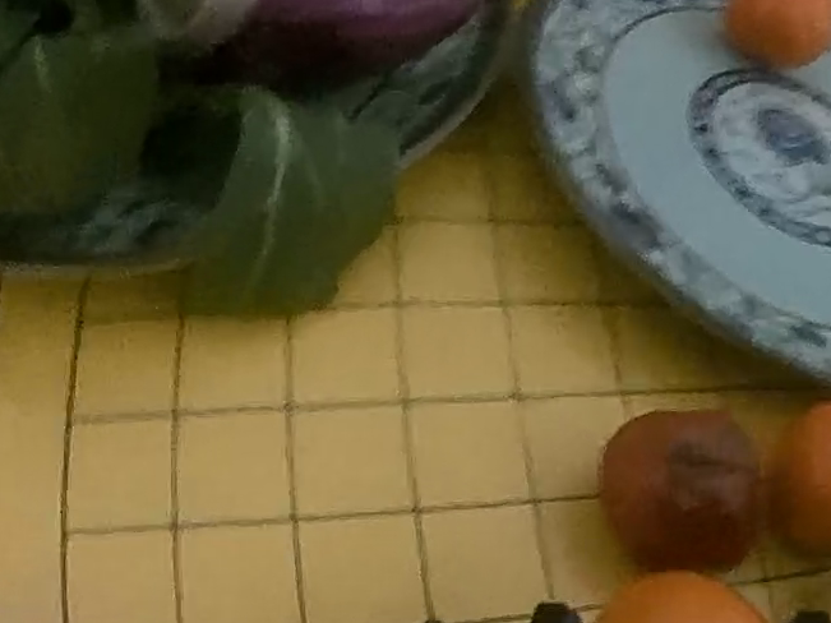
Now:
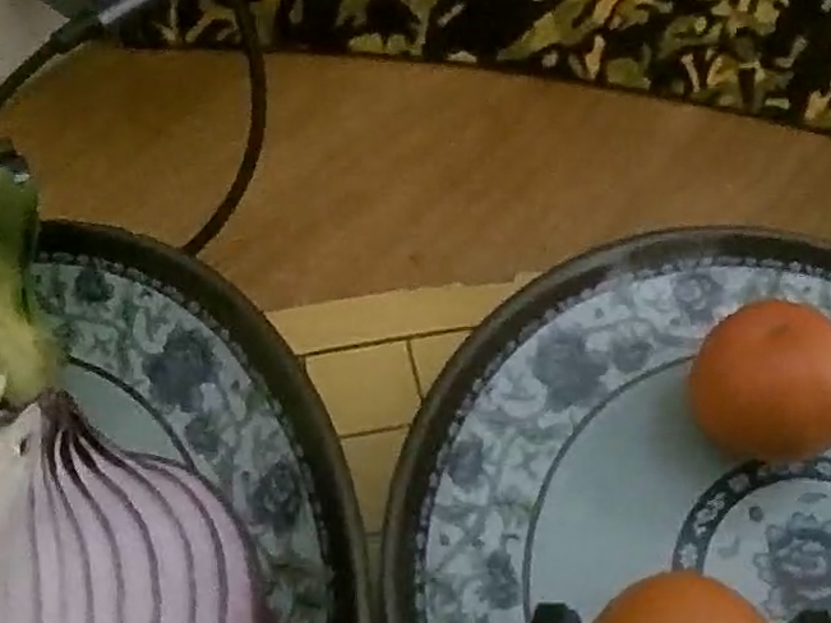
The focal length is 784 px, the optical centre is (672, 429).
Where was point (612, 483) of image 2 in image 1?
[664, 45]
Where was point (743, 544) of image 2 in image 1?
[743, 102]
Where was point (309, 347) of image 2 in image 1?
out of view
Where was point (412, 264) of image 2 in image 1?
out of view
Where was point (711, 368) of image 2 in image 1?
out of view
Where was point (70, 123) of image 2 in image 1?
out of view
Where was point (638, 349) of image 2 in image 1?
out of view
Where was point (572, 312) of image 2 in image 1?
out of view
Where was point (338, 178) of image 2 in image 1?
out of view
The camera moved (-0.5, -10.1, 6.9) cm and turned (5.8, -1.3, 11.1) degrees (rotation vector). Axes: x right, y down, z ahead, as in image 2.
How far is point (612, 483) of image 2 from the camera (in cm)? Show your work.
In image 1: (664, 45)
Lens distortion: too large to triangulate
Depth by eye ≈ 15.6 cm
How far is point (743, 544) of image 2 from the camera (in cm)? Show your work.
In image 1: (743, 102)
Lens distortion: too large to triangulate
Depth by eye ≈ 15.8 cm
